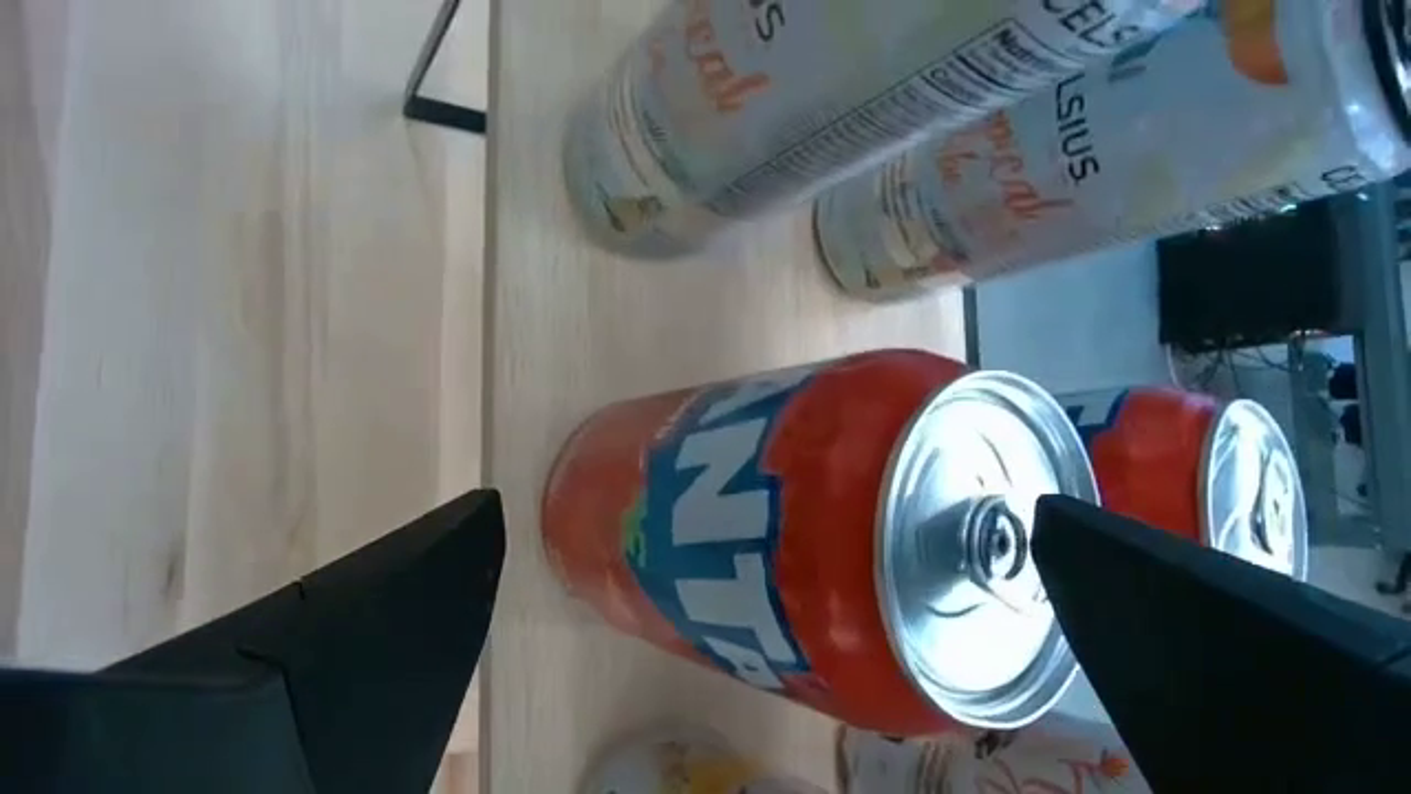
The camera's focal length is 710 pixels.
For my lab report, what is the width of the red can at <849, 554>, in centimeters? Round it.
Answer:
6 centimetres.
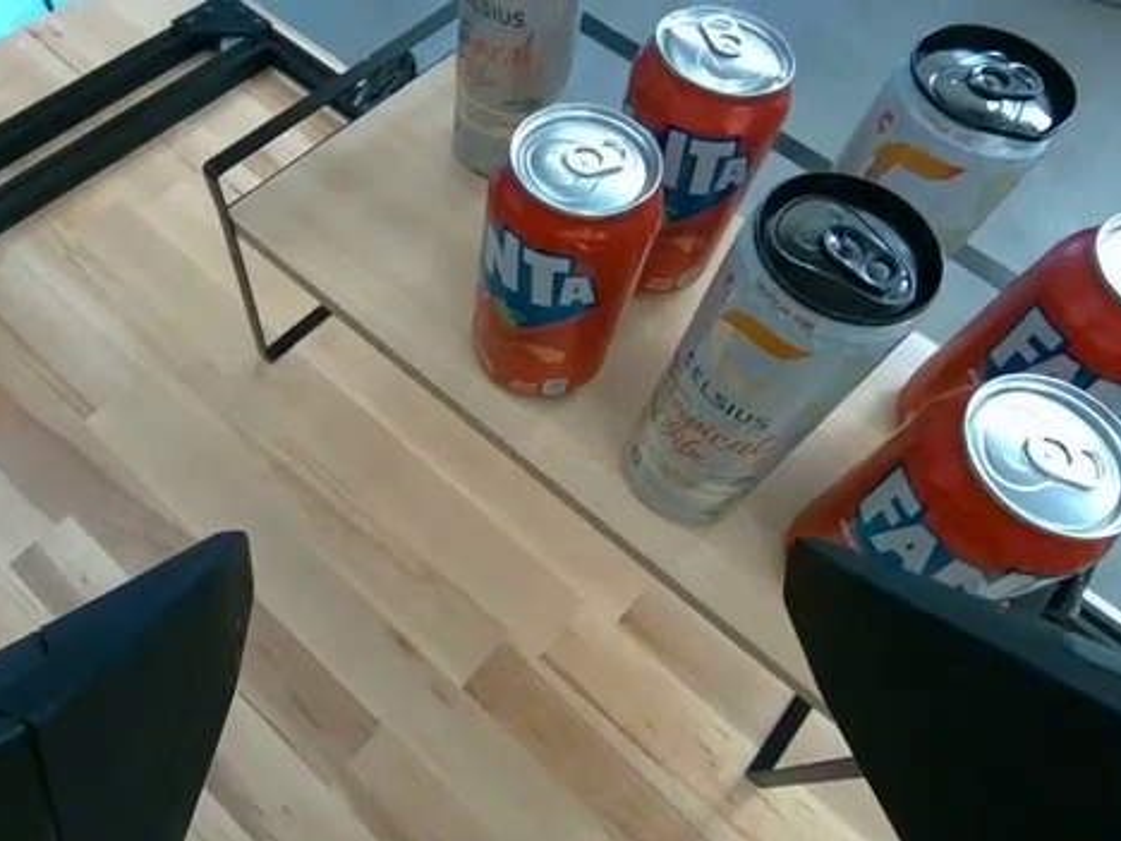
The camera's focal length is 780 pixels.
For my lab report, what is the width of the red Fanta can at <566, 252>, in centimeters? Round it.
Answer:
6 centimetres.
